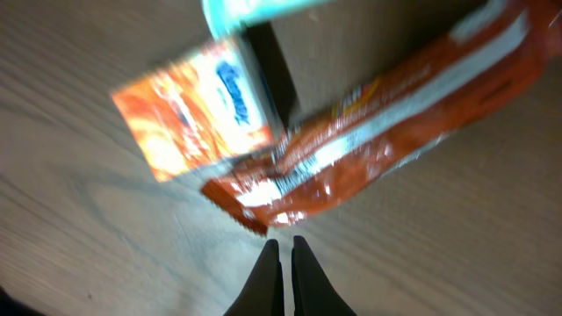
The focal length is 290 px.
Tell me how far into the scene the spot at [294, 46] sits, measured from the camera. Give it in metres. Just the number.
0.145
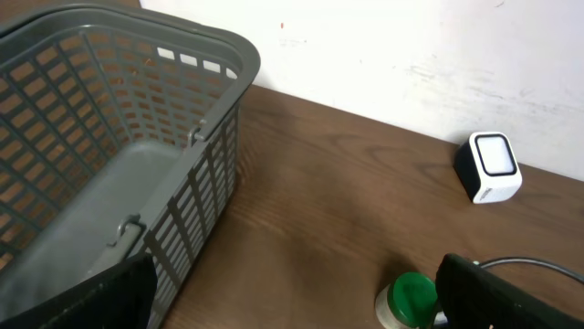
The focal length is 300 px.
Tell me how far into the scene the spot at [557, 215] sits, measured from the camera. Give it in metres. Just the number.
0.580
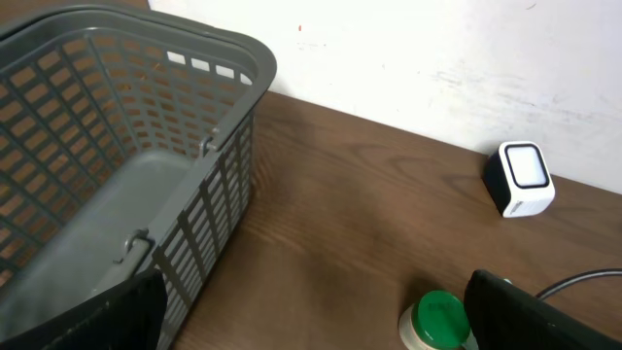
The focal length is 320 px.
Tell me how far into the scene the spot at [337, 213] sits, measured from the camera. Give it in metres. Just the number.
0.556
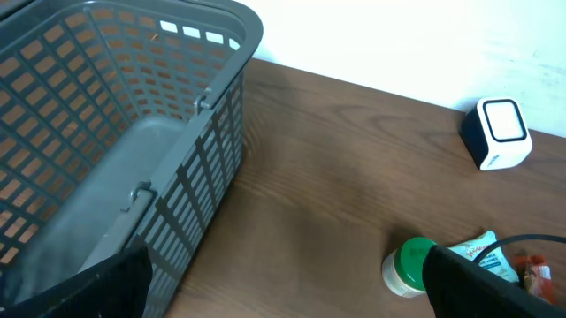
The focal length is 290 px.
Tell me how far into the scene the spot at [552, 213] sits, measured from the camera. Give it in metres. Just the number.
0.512
